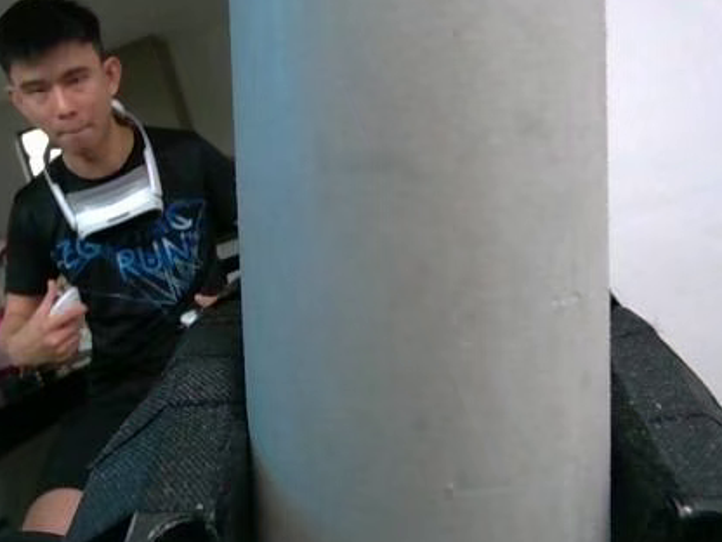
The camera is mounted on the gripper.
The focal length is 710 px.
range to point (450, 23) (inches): 2.2
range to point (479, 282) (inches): 2.3
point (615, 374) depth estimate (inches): 2.9
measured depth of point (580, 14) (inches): 2.3
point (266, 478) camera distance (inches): 2.6
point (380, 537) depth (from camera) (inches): 2.4
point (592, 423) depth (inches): 2.6
